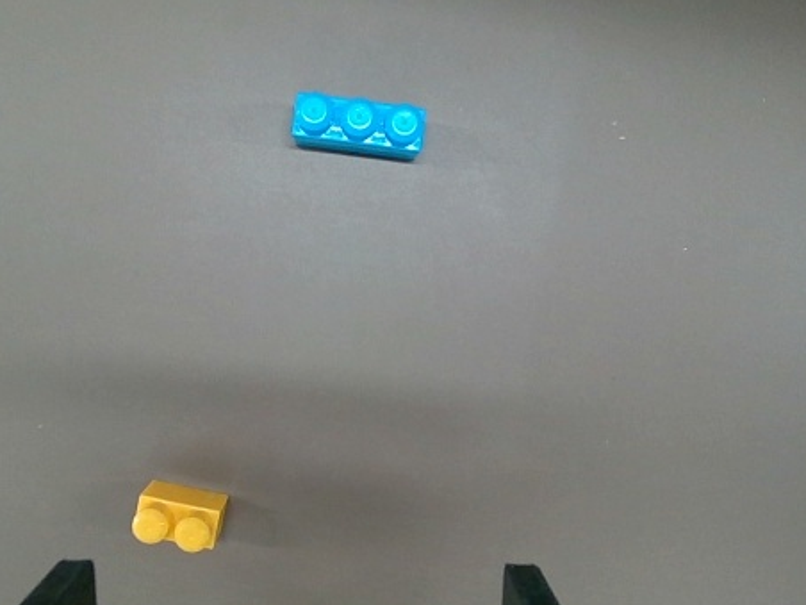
### If a waterline drawn on the image rose steadily from its bottom edge, which of the blue three-stud brick near (350, 124) or the yellow block near (180, 514) would it reach first?
A: the yellow block
B: the blue three-stud brick
A: the yellow block

### To shift the view from the yellow block near (180, 514) toward the blue three-stud brick near (350, 124), should the camera pan right or left?
A: left
B: right
B: right

### If the arm is centered on the yellow block near (180, 514) and needs to be centered on the blue three-stud brick near (350, 124), does it move left or right in the camera view?
A: right
B: left
A: right

